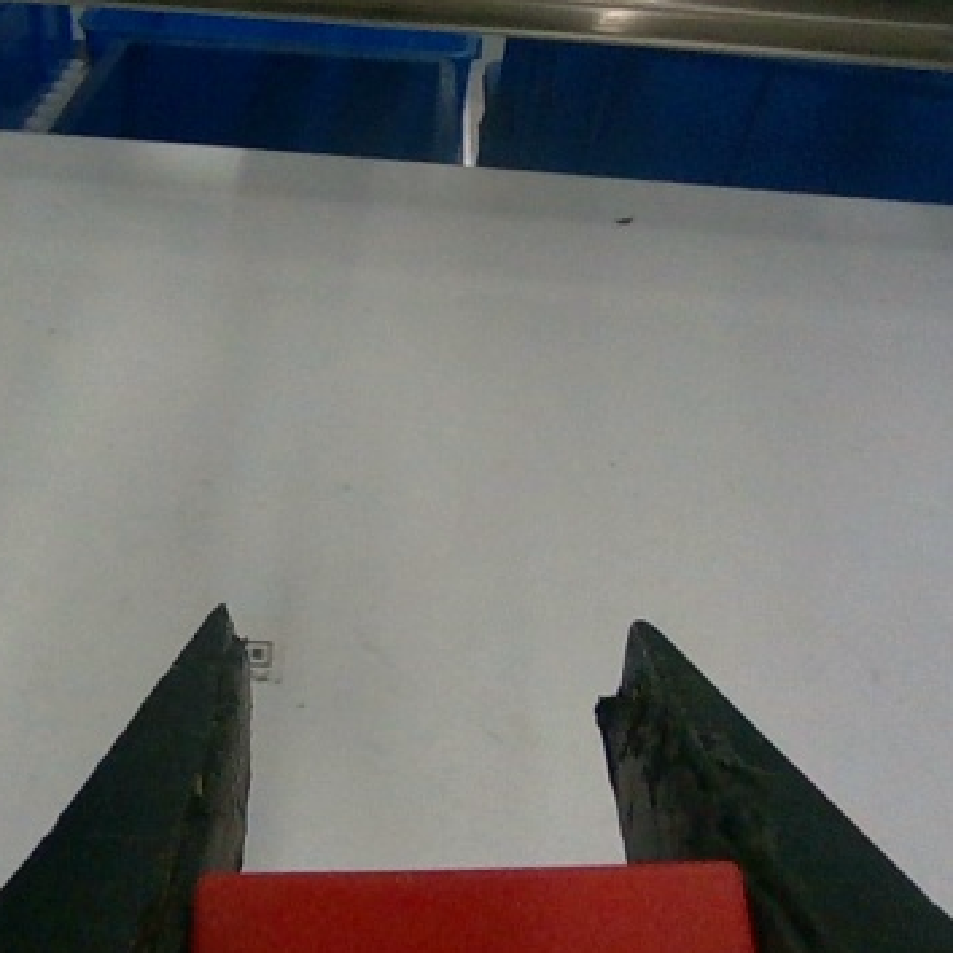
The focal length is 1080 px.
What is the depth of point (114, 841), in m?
0.069
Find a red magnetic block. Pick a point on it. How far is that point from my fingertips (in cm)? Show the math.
Where the fingertips would meet: at (427, 655), depth ≈ 10.1 cm
Red magnetic block: at (642, 948), depth ≈ 6.6 cm
Forward = object depth - fingertip depth = 6.6 - 10.1 = -3.5 cm
Right of the fingertips ≈ 1.0 cm
Down from the fingertips ≈ 1.0 cm
Straight-line distance = √(forward² + right² + down²) = √((-3.5)² + 1.0² + 1.0²) = 3.8 cm
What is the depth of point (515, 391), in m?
0.369
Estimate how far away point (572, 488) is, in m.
0.342
